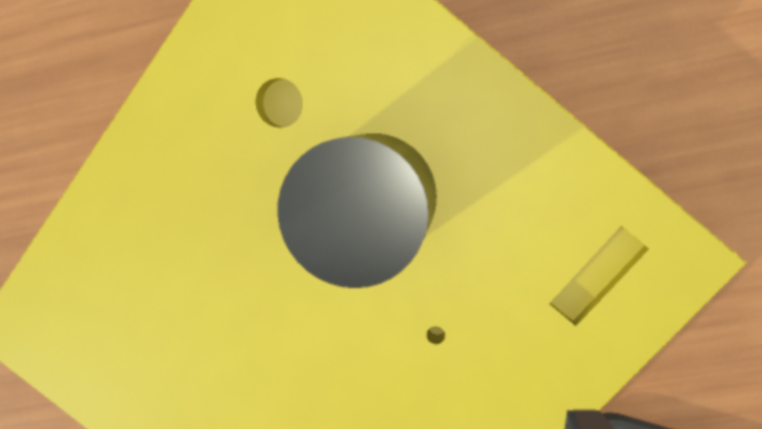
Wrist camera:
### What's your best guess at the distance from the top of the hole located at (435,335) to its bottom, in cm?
0.8

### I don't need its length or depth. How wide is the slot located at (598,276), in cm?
1.0

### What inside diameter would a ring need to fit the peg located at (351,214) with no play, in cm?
3.3

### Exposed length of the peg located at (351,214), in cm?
3.1

